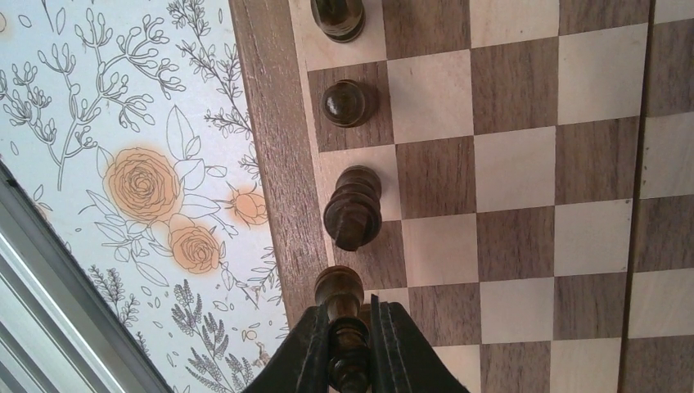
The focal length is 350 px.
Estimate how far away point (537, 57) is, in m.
0.12
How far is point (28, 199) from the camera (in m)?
0.19
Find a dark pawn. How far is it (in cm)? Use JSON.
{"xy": [348, 100], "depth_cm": 9.4}
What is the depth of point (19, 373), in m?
0.21
